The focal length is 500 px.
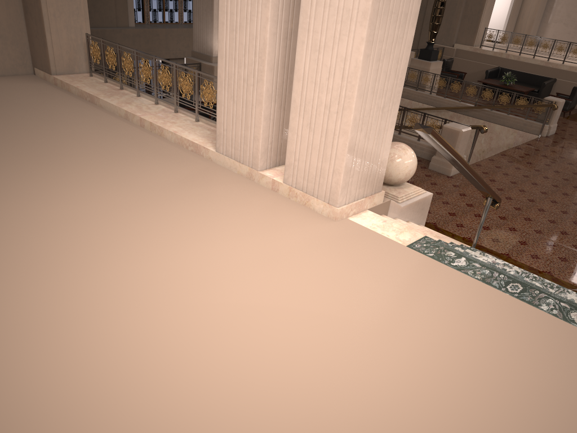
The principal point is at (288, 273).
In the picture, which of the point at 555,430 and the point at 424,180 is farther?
the point at 424,180

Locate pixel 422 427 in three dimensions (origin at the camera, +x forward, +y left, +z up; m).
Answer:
(2.57, -0.70, -0.80)

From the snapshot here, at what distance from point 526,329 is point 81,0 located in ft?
25.4

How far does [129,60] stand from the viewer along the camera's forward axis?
696 centimetres

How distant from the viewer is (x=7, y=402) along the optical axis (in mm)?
2448

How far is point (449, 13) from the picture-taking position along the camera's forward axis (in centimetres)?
1699

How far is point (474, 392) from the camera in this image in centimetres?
283

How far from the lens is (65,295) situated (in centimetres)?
322

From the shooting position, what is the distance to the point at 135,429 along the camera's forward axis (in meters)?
2.38

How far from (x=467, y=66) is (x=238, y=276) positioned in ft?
53.9

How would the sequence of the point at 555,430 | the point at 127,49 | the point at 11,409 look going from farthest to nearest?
the point at 127,49, the point at 555,430, the point at 11,409

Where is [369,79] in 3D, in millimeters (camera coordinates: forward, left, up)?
(4018, -659, 1567)

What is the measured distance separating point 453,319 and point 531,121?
10.5 metres

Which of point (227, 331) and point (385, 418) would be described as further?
point (227, 331)

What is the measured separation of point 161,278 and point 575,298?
3.49 m

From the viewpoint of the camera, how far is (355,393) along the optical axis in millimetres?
2731

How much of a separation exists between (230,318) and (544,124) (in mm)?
11119

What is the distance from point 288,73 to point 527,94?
12683 mm

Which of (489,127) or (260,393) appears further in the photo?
(489,127)

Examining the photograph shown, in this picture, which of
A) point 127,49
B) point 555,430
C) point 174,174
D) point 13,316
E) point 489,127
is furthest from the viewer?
point 127,49

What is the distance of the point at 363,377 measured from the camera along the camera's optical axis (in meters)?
2.84

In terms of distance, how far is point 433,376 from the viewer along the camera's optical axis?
2.91m

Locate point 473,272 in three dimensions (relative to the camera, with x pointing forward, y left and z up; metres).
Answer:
(4.00, -1.49, 0.01)
